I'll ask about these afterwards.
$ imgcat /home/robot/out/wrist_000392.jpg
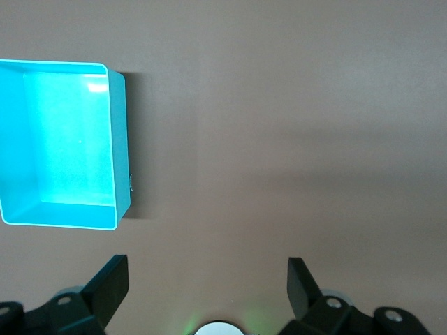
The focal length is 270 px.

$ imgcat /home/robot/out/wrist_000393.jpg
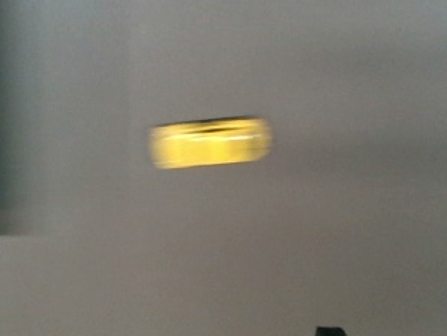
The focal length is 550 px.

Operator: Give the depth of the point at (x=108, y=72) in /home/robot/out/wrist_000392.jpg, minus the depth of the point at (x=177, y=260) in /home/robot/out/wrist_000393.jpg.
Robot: -16.0 cm
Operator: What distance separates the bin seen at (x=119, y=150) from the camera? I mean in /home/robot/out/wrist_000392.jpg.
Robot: roughly 55.9 cm
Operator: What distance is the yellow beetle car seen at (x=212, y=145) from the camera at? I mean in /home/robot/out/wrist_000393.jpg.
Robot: roughly 60.1 cm
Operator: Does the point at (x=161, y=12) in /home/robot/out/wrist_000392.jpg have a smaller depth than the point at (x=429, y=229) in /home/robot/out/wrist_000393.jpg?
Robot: yes
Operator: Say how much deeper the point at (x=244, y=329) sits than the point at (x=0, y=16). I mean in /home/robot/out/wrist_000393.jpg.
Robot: roughly 12.2 cm
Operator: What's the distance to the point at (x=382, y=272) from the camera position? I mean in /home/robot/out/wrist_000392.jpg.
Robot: roughly 67.1 cm
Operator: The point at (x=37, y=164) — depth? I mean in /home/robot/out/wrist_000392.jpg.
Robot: roughly 63.1 cm
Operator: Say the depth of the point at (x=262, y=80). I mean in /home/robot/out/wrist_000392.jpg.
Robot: roughly 56.9 cm
